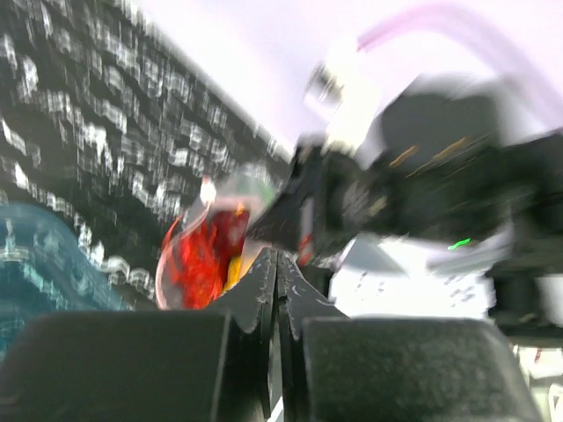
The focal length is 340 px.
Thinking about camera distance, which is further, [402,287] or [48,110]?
[48,110]

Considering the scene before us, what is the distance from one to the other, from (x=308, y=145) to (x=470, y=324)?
251 mm

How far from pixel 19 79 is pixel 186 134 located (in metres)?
0.27

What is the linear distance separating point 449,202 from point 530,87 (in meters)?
0.41

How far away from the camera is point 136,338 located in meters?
0.04

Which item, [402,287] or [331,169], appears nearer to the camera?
[331,169]

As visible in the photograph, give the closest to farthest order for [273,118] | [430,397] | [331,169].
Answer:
[430,397] → [331,169] → [273,118]

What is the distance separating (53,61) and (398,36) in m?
0.58

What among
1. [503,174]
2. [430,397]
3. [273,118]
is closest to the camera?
[430,397]

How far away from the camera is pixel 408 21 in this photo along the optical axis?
1.633 feet

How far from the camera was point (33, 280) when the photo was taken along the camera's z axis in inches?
18.19

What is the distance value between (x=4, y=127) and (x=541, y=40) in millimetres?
767

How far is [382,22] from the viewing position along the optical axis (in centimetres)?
51.6

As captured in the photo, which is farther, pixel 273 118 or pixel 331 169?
pixel 273 118

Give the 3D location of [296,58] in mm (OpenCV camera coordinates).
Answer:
(26, -285, 623)

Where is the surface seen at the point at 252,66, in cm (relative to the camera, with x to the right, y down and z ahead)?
(-6.0, -29.5, 68.0)

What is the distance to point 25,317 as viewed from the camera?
0.44 metres

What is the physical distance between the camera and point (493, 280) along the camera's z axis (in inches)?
16.14

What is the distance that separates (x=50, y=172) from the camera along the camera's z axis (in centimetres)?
52.0

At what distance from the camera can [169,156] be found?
0.62 metres

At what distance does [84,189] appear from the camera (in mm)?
533

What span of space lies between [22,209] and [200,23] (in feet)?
1.53

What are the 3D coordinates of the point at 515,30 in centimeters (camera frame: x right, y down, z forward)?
(30.6, -24.1, 44.5)
